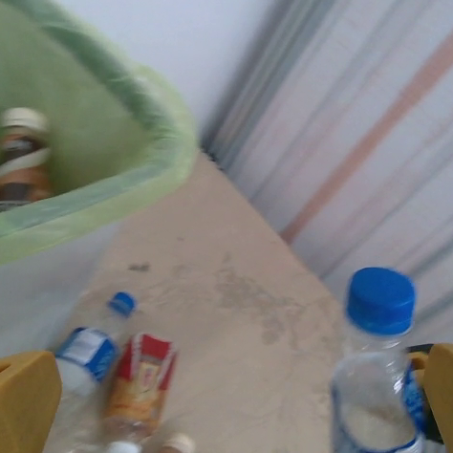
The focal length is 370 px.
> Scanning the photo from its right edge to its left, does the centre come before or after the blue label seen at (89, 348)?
before
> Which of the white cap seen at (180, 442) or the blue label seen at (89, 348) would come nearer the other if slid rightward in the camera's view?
the blue label
